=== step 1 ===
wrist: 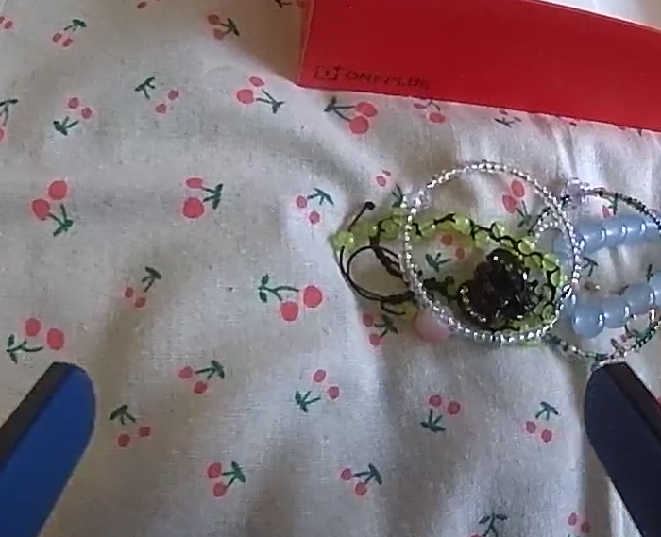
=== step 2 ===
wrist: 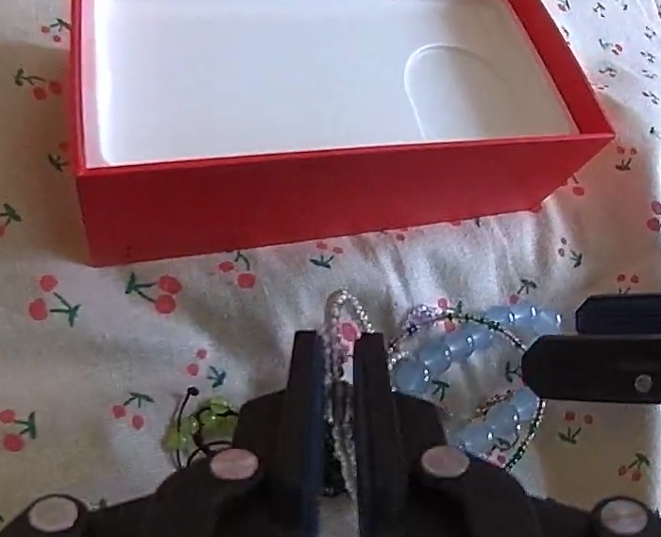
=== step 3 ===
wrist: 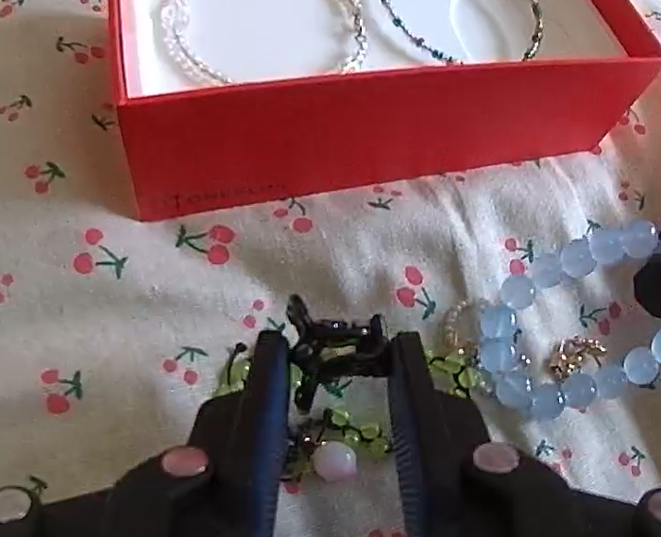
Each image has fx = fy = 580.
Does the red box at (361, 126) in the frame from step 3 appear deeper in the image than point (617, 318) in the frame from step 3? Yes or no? No
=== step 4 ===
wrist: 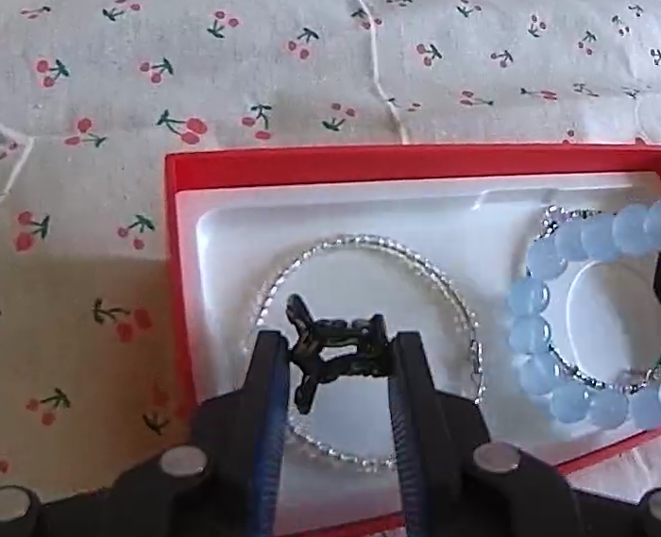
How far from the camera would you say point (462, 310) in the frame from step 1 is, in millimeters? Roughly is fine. 178 mm
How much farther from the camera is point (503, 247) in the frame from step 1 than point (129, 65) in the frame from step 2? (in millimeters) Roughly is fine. 25 mm
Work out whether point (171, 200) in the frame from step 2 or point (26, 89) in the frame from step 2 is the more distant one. Point (26, 89) in the frame from step 2
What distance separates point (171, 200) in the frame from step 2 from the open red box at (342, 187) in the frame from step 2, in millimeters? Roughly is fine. 49 mm
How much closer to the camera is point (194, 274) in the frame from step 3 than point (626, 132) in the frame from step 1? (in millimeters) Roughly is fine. 47 mm
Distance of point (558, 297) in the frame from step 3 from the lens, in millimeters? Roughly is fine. 189 mm
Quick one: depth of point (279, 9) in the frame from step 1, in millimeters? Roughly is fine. 198 mm
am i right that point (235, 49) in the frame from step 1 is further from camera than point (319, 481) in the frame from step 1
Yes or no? Yes
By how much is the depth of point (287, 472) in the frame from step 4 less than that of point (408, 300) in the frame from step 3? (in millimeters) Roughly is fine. 49 mm
